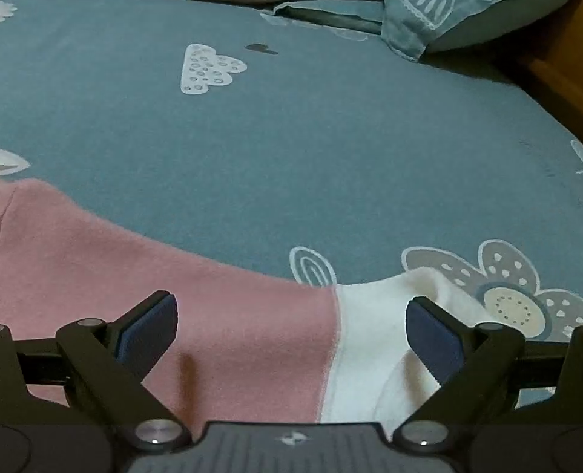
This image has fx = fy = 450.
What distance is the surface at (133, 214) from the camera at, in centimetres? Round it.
26 centimetres

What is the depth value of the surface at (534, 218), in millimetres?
369 millimetres

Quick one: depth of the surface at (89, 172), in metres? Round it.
0.28 metres

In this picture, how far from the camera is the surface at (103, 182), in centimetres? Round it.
28 centimetres

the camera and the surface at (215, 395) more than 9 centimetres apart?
yes

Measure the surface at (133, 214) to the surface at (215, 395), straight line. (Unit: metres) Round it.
0.13 metres

